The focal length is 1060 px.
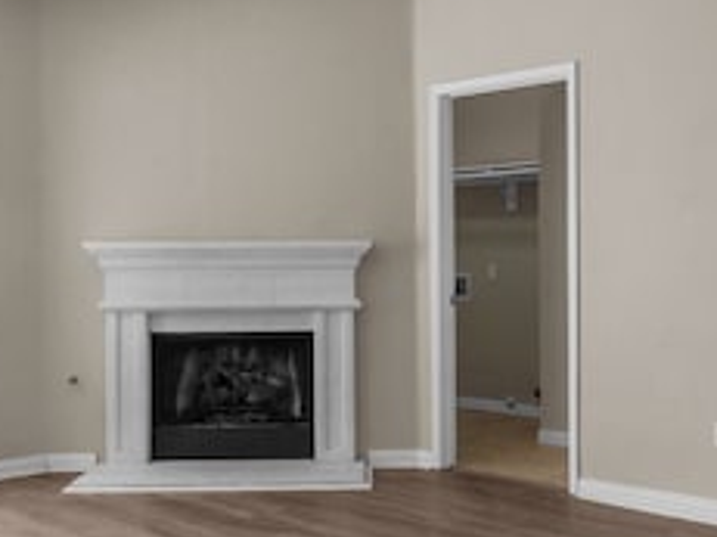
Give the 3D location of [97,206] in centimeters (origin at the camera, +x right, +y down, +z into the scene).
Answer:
(-147, -36, 597)

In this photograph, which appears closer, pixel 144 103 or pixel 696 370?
pixel 696 370

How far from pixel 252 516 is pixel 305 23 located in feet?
9.01

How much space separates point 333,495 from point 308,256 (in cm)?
129

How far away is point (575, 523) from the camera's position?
4783mm

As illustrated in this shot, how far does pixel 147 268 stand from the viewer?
19.1ft

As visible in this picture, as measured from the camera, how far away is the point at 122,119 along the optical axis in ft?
19.5

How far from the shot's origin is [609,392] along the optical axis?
516 centimetres

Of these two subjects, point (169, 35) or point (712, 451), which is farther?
point (169, 35)

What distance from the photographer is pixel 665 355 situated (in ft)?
16.2

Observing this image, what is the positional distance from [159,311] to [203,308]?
243 millimetres

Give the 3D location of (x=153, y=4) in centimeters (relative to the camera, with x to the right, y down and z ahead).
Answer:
(-116, -150, 594)

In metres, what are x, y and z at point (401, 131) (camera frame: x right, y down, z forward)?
(0.25, -0.79, 6.05)

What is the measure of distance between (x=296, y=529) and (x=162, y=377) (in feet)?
5.22

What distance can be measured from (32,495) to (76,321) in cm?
103

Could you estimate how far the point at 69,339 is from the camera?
6017 millimetres

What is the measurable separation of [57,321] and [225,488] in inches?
55.5

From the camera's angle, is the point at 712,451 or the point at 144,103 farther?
the point at 144,103

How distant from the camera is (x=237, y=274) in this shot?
5.84 m

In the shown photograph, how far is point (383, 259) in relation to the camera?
19.8 ft

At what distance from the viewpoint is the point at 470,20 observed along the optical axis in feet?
18.8
